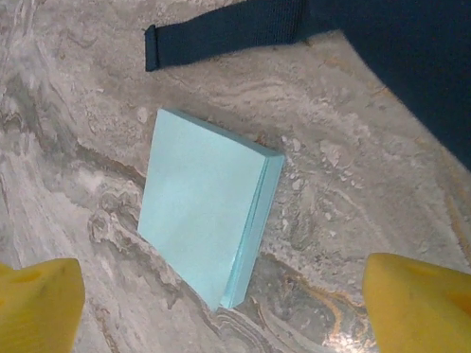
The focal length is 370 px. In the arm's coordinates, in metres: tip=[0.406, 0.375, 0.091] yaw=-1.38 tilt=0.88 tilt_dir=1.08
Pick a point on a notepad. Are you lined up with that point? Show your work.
Notepad: pixel (208, 219)
Going straight down, the gripper lands at: (346, 231)
Error right in the image ≈ -0.061 m
Error up in the image ≈ 0.002 m
Image right, in the arm's axes = (cos(yaw), sin(yaw)) = (cos(-1.38), sin(-1.38)) = (0.190, -0.982)
Image up, in the arm's axes = (-sin(yaw), cos(yaw)) = (0.982, 0.190)
Move = error right × image right + error up × image up = -0.061 × (0.190, -0.982) + 0.002 × (0.982, 0.190) = (-0.010, 0.060) m
Target = tip + move = (0.406, 0.375) + (-0.010, 0.060) = (0.396, 0.435) m
Distance to move = √((-0.010)² + 0.060²) = 0.061 m
Lined up (within 0.02 m)? 0.061 ≥ 0.02, so no
